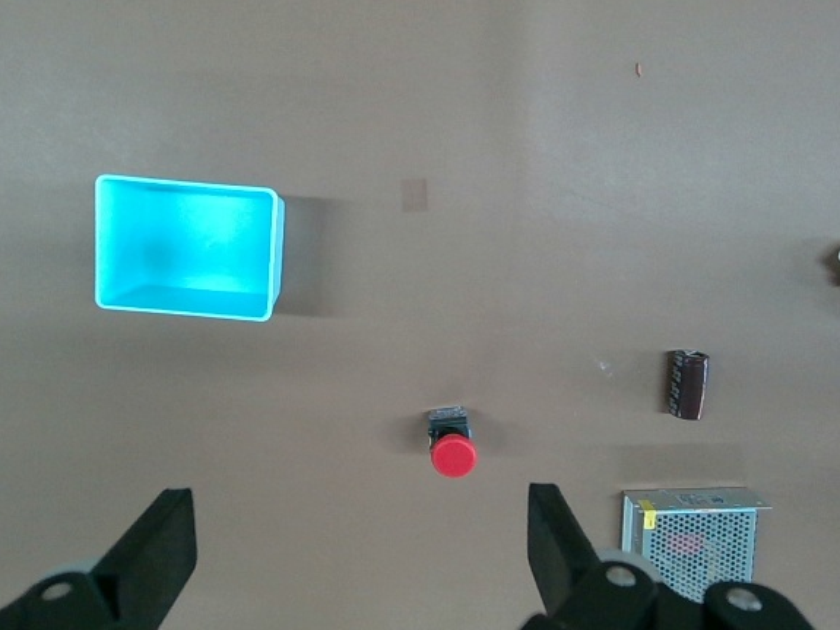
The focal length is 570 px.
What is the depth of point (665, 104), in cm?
50.8
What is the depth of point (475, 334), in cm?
54.1
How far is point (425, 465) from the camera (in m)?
0.562
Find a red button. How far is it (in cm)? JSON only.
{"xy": [452, 453], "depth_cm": 48.1}
